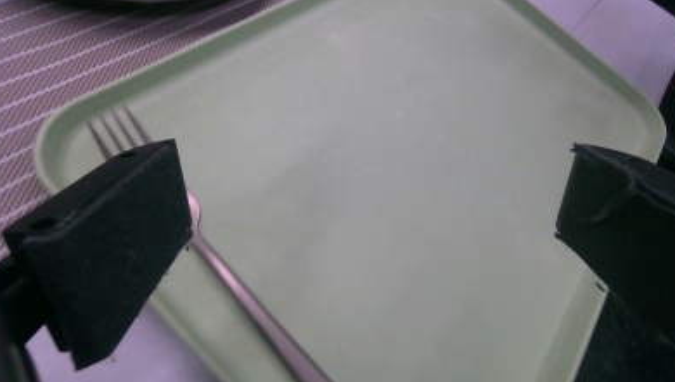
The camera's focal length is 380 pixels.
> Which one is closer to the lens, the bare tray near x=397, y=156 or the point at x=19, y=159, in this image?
The point at x=19, y=159
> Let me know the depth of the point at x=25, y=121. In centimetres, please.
Around 18.1 centimetres
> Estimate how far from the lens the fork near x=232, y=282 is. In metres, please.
Around 0.171 metres
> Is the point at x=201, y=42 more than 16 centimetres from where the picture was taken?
Yep
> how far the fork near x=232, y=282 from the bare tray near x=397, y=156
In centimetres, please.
Around 11.9 centimetres
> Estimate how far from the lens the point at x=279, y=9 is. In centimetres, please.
Around 24.3 centimetres
